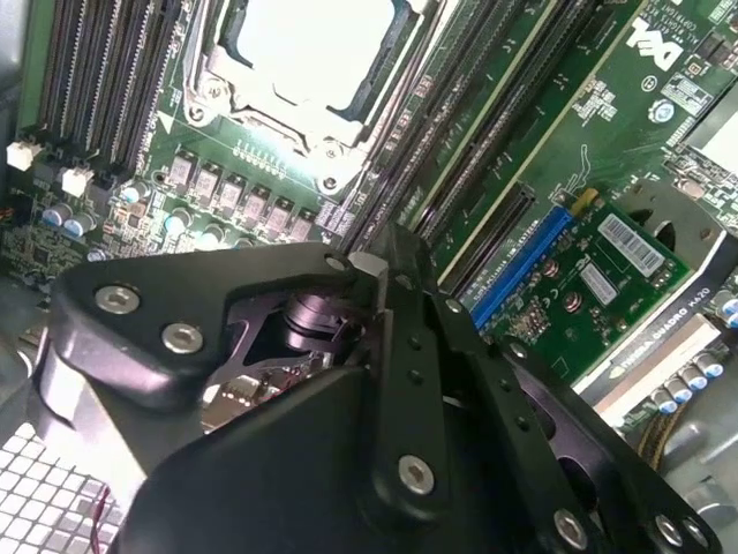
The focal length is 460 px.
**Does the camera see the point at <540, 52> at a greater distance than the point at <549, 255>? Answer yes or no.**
no

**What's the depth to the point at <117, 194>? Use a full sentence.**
Along the camera's viewing axis, the point at <117, 194> is 7.5 in out.

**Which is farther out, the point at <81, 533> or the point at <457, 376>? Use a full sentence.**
Between the point at <81, 533> and the point at <457, 376>, the greater distance from the camera belongs to the point at <81, 533>.

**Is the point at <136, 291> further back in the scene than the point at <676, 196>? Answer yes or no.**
no

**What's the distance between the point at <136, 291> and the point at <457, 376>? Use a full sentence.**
Between the point at <136, 291> and the point at <457, 376>, the distance is 2.8 in.

